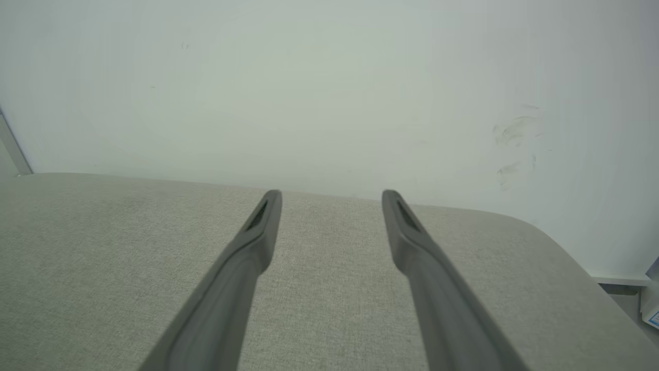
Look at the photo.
- sensor-to-point (346, 226) distance (metres): 0.38
- Euclidean distance point (346, 226) to point (103, 62) (metres): 0.71
- depth reading for point (303, 186) (metres): 0.66
- which nearer point (316, 22) vs point (103, 62): point (316, 22)
- depth order point (402, 327) vs point (431, 329) - farther: point (402, 327)
